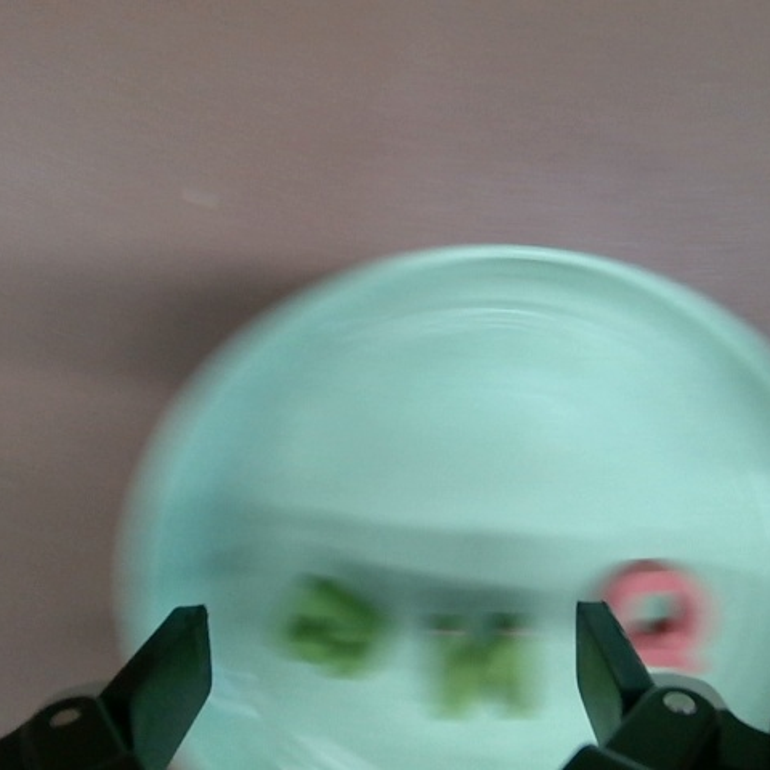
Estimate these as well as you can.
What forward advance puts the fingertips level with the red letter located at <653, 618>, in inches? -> 0.8
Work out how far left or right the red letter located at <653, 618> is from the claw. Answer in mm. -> 78 right
